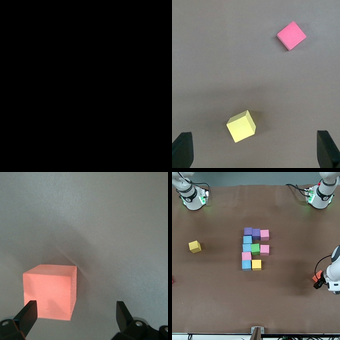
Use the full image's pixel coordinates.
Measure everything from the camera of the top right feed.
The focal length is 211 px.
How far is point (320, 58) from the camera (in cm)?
64.7
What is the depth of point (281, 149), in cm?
66.0
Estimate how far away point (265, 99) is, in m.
0.657
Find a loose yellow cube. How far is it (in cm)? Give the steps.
Position in the image: (241, 126)
Opposite edges: (236, 114), (247, 138)
Size in pixels = √((247 - 236)² + (138 - 114)²) = 26 px
Physical size ≈ 7.6 cm
Depth = focal length × physical size / size in pixels = 211 × 7.6 / 26 = 61.7 cm
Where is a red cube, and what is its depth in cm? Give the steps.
Position in the image: (290, 35)
Opposite edges: (284, 27), (298, 44)
Size in pixels = √((298 - 284)² + (44 - 27)²) = 22 px
Physical size ≈ 6.1 cm
Depth = focal length × physical size / size in pixels = 211 × 6.1 / 22 = 58.5 cm
